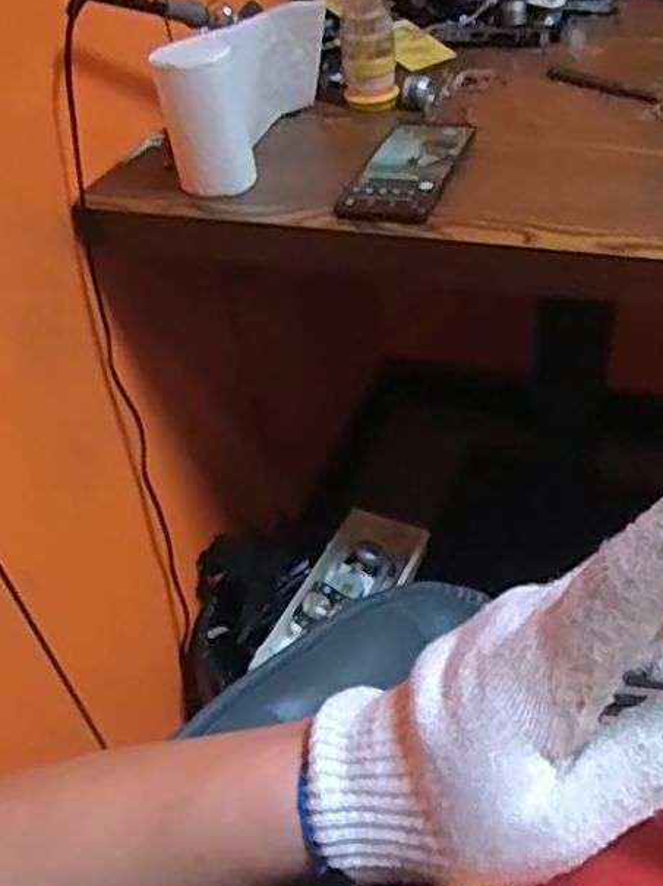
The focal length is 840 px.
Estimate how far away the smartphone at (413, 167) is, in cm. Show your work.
Opposite edges: (335, 213), (473, 129)
Real size across the view ≈ 12.9 cm
Apparent size = √((473 - 335)² + (213 - 129)²) = 162 px
Depth = focal length · real size / apparent size = 840 · 12.9 / 162 = 66.9 cm
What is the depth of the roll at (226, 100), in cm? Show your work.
Opposite edges: (237, 21), (236, 195)
Real size across the view ≈ 14.2 cm
Apparent size = √((237 - 236)² + (195 - 21)²) = 174 px
Depth = focal length · real size / apparent size = 840 · 14.2 / 174 = 68.6 cm
